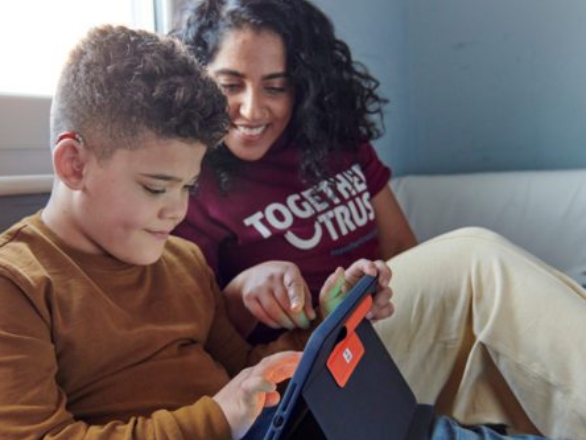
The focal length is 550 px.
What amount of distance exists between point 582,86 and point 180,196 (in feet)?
4.50

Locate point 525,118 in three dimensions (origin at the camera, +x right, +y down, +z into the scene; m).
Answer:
(0.68, -0.30, 1.65)

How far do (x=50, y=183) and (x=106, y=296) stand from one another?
0.27 m

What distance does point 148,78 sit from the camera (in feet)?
1.82

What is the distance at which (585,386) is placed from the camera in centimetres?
64

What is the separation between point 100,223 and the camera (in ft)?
1.86

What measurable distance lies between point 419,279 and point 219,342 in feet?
0.92

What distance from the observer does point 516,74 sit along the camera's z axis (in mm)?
1643

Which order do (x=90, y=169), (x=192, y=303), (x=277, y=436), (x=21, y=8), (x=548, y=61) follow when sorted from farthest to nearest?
(x=548, y=61), (x=21, y=8), (x=192, y=303), (x=90, y=169), (x=277, y=436)

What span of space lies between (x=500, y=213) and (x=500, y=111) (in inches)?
15.4

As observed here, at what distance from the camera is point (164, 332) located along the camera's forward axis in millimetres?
612

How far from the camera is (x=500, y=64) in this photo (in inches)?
65.6

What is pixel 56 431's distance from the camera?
1.51ft

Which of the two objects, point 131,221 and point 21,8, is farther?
point 21,8

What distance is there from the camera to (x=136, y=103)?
0.55 metres

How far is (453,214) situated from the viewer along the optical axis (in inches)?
59.9

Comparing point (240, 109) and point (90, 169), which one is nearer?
point (90, 169)

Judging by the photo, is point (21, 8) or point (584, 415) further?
point (21, 8)

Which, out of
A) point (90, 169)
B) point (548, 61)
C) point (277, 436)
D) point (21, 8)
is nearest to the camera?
point (277, 436)

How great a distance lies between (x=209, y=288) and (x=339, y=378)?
28 cm

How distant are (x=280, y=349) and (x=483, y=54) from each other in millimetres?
1302

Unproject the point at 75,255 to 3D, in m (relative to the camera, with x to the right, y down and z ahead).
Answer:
(-0.23, 0.04, 0.57)

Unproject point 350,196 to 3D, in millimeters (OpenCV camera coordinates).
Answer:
(102, -43, 993)
